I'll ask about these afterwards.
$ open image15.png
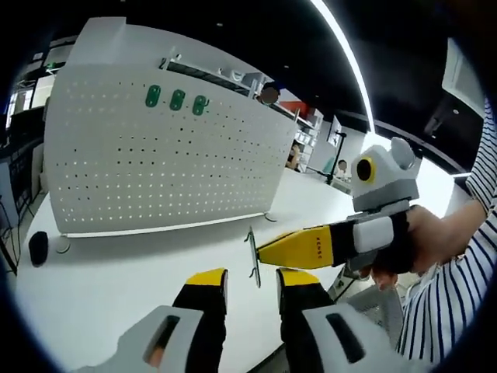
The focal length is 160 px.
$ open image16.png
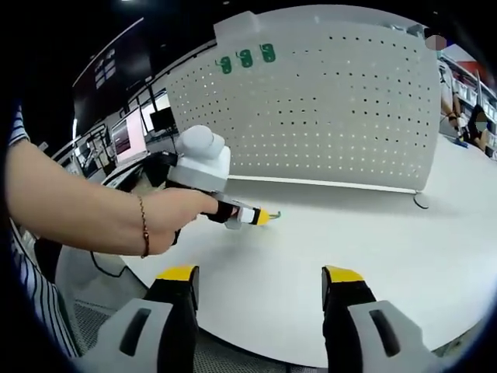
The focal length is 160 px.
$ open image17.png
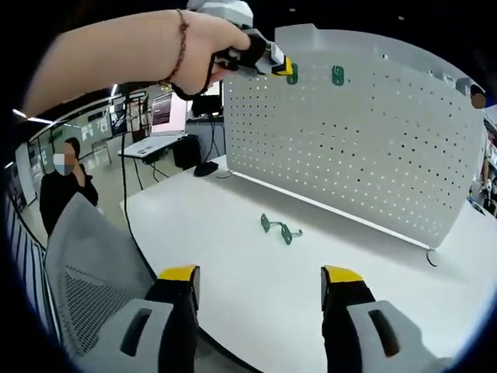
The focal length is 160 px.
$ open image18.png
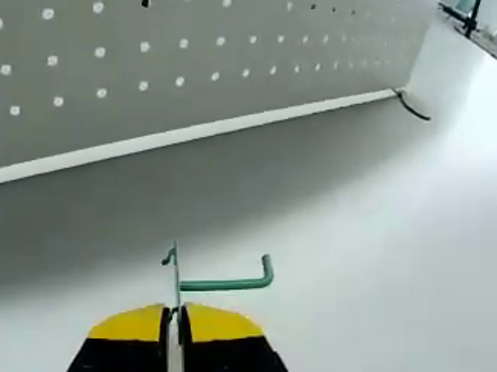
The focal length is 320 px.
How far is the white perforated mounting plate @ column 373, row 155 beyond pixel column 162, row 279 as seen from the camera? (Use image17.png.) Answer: Around 191 mm
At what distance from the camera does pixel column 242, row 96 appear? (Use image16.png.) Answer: Around 328 mm
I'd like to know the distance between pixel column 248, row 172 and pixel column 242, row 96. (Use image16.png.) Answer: Around 209 mm
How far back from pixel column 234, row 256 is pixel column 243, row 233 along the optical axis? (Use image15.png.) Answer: Around 104 mm
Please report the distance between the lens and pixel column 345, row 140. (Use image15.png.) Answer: Around 4803 mm
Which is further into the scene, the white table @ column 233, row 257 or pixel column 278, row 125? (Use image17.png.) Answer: Pixel column 278, row 125
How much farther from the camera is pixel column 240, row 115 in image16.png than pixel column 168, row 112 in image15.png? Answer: 89 mm
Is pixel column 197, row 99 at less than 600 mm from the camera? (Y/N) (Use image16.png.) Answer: Y
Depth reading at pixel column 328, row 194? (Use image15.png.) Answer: Around 1342 mm
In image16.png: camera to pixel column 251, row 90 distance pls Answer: Around 309 mm
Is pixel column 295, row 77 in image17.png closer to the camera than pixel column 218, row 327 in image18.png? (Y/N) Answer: N
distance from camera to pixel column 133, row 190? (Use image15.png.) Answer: Around 289 mm
